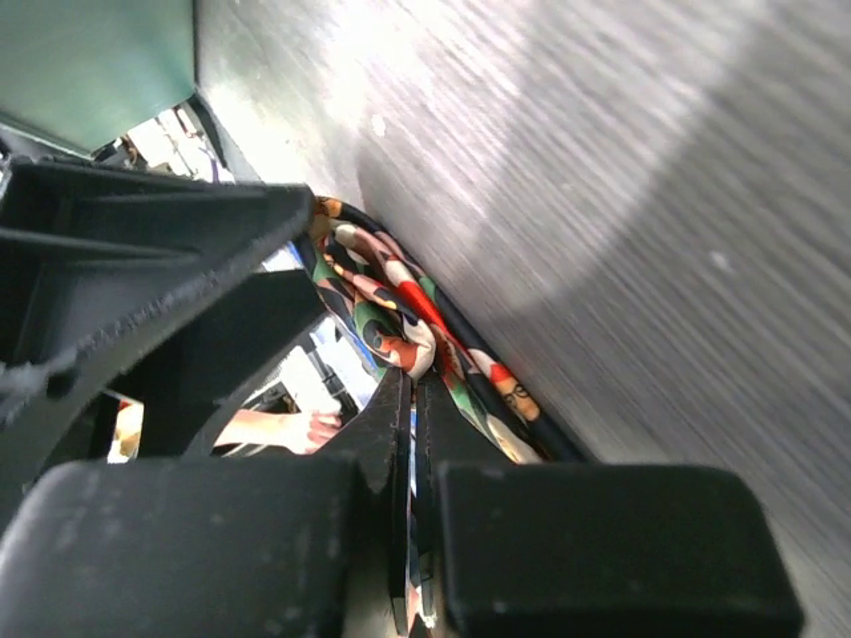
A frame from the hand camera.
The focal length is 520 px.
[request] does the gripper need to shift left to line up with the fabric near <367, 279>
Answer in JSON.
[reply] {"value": true}
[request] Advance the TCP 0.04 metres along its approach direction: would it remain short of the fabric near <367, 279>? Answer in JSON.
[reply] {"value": false}
